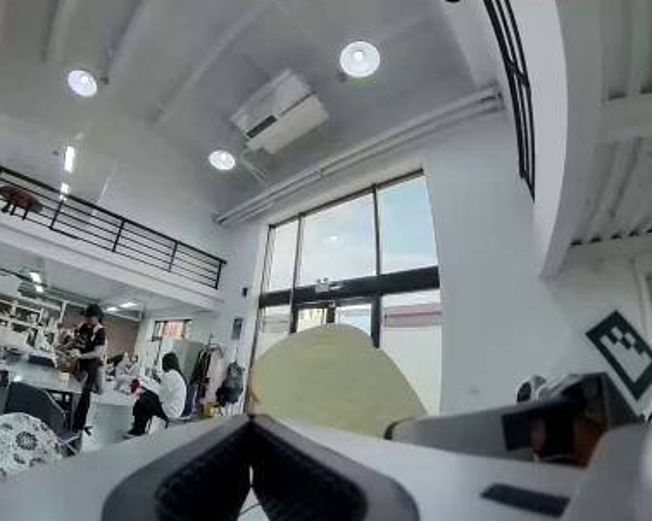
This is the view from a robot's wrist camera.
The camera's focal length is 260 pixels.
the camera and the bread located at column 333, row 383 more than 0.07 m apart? Yes
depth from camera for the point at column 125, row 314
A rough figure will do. ~589 cm
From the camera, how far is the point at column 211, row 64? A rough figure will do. ~364 cm
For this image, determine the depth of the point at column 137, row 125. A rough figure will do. ~418 cm
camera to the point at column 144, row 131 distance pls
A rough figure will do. ~434 cm
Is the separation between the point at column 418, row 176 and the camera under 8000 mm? Yes
